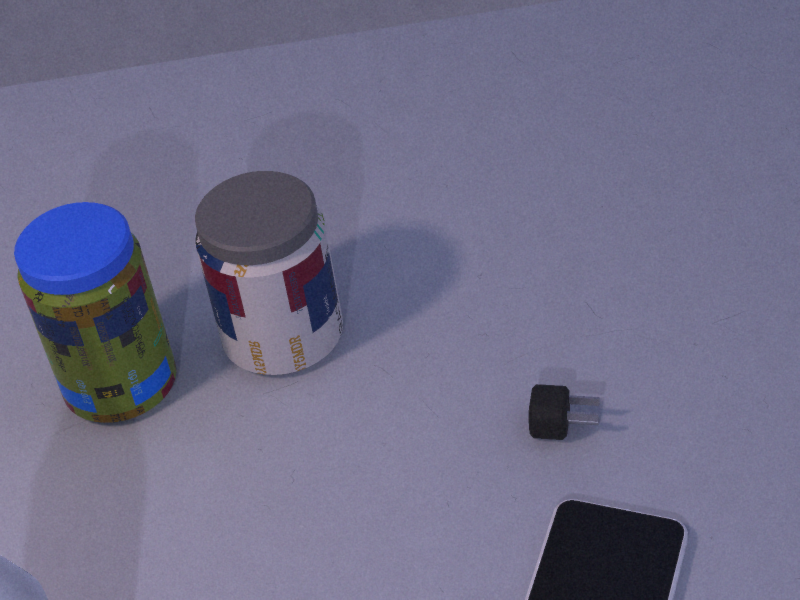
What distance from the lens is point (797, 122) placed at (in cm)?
111.0

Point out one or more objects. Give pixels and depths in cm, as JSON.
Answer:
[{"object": "charger", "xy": [557, 411], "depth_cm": 90.2}]

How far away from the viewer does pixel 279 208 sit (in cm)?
92.7

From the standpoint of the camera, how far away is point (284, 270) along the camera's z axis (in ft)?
3.006

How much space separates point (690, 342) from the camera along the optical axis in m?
0.966

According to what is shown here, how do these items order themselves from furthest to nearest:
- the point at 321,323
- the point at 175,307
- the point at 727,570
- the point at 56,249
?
the point at 175,307, the point at 321,323, the point at 56,249, the point at 727,570

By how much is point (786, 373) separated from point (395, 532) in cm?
26.3

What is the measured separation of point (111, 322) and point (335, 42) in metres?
0.424

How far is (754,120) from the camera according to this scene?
1.117 meters

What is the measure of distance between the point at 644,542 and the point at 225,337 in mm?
298

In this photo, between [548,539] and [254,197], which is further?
[254,197]

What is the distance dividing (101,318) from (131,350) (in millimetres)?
36

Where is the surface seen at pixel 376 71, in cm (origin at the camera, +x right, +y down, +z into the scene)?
(-1.9, -18.2, 121.0)

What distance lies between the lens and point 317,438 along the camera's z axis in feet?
3.087

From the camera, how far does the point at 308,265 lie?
0.927 metres

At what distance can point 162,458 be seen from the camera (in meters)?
0.942

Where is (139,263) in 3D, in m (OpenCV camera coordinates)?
(-0.156, -0.022, 0.909)

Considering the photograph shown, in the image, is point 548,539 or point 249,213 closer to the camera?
point 548,539
